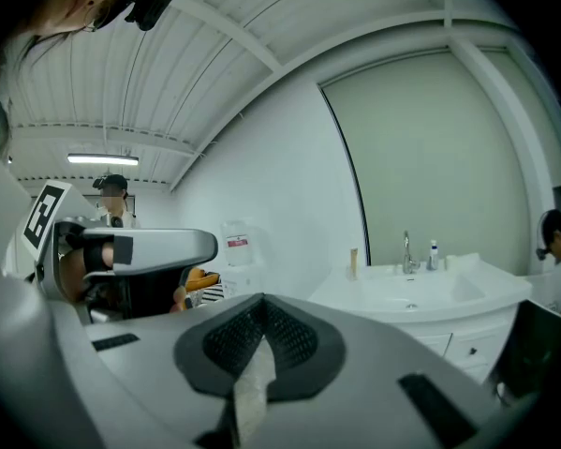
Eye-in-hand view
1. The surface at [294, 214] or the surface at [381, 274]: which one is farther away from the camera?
the surface at [294, 214]
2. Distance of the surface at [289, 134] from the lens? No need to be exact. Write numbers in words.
one thousand one hundred thirty-eight millimetres
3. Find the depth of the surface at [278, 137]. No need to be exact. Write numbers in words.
one thousand two hundred seven millimetres
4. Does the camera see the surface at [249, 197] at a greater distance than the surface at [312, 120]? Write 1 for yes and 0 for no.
1
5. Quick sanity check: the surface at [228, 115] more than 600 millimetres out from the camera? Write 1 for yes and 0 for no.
1
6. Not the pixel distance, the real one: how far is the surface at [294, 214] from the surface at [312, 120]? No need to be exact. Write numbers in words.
eight hundred two millimetres
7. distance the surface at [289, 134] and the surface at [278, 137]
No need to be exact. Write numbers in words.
one hundred twenty-three millimetres
